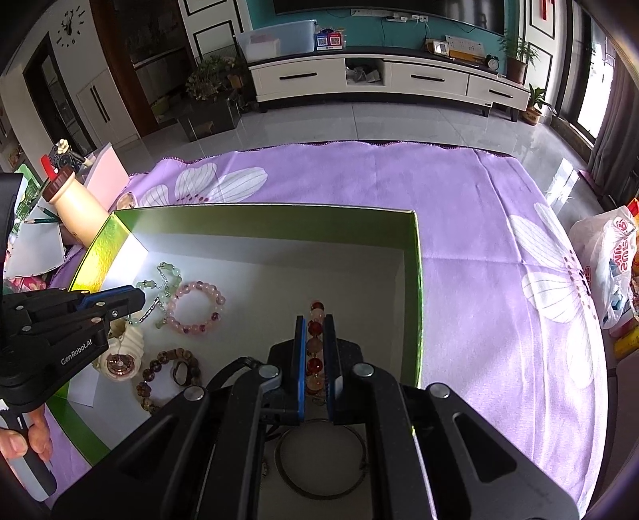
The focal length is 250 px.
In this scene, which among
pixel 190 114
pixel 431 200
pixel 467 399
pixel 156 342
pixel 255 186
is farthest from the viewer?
pixel 190 114

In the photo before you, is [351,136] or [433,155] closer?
[433,155]

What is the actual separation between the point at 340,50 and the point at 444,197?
148.8 centimetres

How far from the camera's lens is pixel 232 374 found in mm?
146

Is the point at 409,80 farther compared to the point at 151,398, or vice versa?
the point at 409,80

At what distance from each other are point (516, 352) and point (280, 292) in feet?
0.661

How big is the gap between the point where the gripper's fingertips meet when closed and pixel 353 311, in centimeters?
5.4

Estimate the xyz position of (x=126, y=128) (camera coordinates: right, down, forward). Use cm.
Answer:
(-194.2, -135.0, 167.0)

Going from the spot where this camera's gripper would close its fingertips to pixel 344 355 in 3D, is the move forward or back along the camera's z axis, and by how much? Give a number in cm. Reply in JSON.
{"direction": "back", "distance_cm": 3.8}

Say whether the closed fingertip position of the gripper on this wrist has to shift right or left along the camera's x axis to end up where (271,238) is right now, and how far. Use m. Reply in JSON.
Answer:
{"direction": "left", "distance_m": 0.033}

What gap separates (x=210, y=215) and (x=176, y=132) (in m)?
2.084

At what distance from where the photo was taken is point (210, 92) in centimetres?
132.6

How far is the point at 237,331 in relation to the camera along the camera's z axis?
179 millimetres

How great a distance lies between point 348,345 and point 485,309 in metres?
0.140

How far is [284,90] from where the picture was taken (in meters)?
1.306

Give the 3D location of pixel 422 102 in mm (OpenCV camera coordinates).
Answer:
(729, -1075, 1310)

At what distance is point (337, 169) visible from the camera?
0.279 metres

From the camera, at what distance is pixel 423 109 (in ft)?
4.258

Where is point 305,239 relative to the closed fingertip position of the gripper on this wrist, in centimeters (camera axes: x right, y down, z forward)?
(-0.8, -5.1, 4.0)

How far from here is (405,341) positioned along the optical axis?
0.392 feet

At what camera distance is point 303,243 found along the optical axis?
0.567 ft

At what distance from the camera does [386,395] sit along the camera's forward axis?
66 millimetres

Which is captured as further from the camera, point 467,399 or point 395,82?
point 395,82

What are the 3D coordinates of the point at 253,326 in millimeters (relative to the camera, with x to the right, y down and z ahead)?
(-48, 50, 179)

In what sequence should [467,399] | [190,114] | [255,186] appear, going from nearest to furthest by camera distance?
[467,399] < [255,186] < [190,114]

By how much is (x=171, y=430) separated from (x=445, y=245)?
9.06 inches

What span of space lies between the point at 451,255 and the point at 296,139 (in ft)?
3.911
